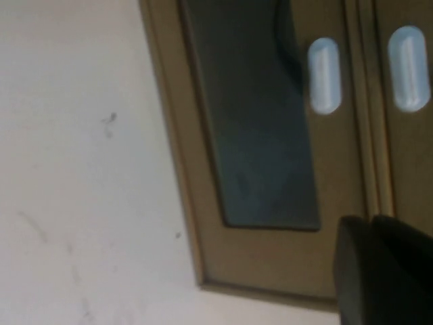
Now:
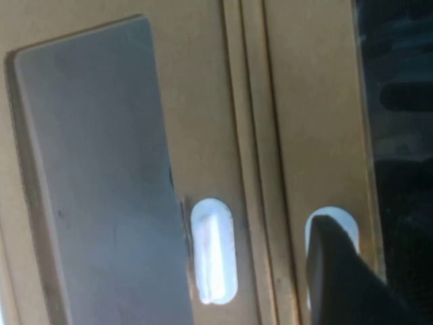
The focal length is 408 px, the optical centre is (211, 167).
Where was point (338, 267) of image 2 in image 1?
on the gripper
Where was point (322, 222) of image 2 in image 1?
on the gripper
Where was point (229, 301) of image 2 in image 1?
[334, 110]
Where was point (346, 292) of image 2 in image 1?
on the gripper
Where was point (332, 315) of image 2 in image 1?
on the gripper
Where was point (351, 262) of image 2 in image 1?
on the gripper
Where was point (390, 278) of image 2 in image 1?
on the gripper
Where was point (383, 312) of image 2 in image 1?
on the gripper
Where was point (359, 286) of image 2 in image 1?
on the gripper
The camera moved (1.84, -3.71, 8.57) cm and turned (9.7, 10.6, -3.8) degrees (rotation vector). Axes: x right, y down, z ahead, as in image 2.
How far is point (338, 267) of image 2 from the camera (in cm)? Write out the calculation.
In image 1: it moves with the camera, so can't triangulate
Depth ≈ 8.4 cm
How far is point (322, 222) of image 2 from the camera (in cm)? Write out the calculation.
In image 1: it moves with the camera, so can't triangulate
Depth ≈ 11.0 cm
